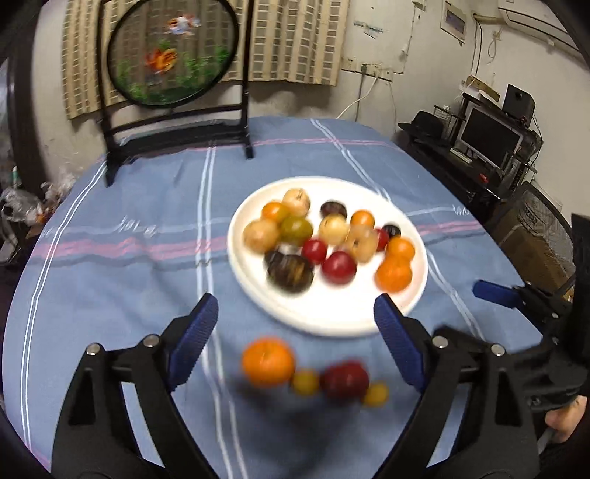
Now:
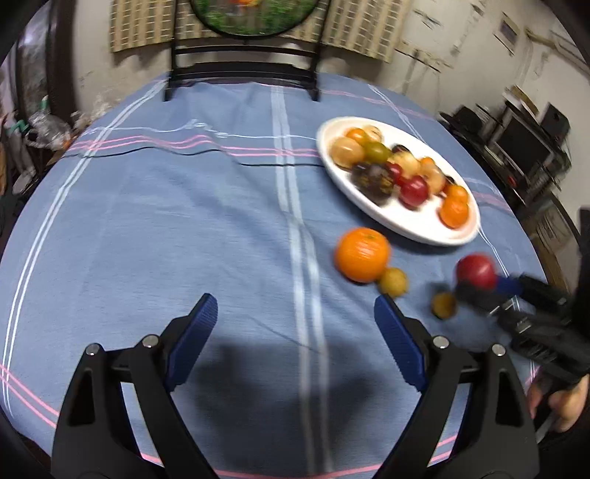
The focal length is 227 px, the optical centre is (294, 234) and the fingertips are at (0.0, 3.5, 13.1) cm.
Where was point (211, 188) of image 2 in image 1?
[136, 305]
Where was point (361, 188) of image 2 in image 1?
[273, 282]
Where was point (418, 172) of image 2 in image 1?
[346, 238]
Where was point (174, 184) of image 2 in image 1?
[110, 299]
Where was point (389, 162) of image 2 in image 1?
[309, 238]
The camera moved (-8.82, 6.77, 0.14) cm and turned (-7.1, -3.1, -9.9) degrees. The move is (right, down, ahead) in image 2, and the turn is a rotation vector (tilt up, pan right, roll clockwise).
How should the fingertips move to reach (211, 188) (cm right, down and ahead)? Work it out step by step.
In image 1: (136, 305)
Lens distortion: too large to triangulate
Estimated depth ≈ 20.7 cm
Right of the camera ≈ -8.1 cm
Down from the camera ≈ -4.4 cm
From the fingertips = (right, down, depth) - fingertips = (-8.1, -4.4, 20.7) - (0.0, 3.5, 13.1) = (-8.1, -7.9, 7.6) cm
Would the fingertips close on that exact spot? no
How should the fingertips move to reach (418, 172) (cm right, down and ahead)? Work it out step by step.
In image 1: (346, 238)
Lens distortion: too large to triangulate
Estimated depth ≈ 27.3 cm
Right of the camera ≈ 17.1 cm
Down from the camera ≈ -8.6 cm
From the fingertips = (right, down, depth) - fingertips = (17.1, -8.6, 27.3) - (0.0, 3.5, 13.1) = (17.1, -12.1, 14.2) cm
Would the fingertips close on that exact spot? no
